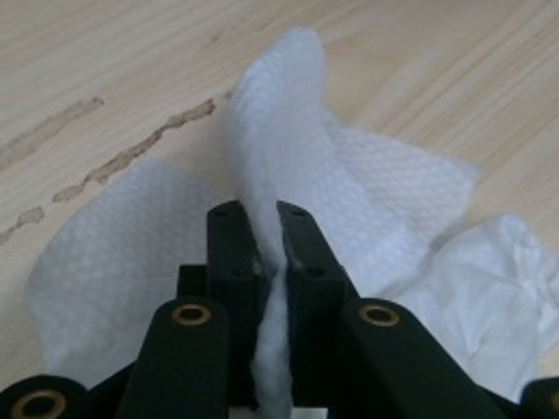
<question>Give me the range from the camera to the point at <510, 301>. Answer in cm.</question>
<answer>roughly 12.0cm</answer>
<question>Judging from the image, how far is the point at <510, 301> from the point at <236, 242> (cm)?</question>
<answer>roughly 7.1cm</answer>
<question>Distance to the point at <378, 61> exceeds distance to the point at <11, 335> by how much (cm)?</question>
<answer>roughly 5.7cm</answer>
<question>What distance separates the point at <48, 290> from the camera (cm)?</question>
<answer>roughly 10.7cm</answer>
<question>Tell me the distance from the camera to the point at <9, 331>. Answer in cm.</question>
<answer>roughly 11.8cm</answer>
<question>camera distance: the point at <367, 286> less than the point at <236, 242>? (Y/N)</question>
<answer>N</answer>
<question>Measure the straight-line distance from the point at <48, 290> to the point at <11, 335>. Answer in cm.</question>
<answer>roughly 2.4cm</answer>
